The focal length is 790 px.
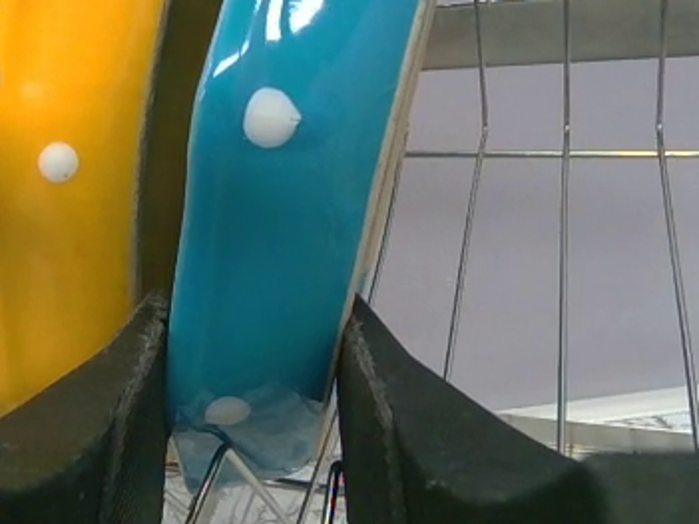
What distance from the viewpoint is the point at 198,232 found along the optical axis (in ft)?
0.34

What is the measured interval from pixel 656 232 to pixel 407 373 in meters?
0.46

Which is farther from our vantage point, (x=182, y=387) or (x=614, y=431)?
(x=614, y=431)

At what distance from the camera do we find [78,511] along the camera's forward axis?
7.1 centimetres

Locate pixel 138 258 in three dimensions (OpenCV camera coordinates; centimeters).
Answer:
(-3.4, -0.1, 12.3)

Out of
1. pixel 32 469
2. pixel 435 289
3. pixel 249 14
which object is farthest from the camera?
pixel 435 289

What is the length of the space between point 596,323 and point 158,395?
19.38 inches

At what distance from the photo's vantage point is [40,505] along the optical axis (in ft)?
0.20

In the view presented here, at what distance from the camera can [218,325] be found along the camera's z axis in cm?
11.1

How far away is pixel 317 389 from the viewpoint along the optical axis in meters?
0.12

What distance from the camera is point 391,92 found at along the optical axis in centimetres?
10.1

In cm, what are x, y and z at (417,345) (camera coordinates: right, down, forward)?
(4.7, 5.9, 57.3)

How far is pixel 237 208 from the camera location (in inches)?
4.02

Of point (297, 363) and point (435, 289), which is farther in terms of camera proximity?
point (435, 289)

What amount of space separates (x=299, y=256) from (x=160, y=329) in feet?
0.09

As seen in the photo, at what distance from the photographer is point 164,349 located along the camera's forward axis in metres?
0.12
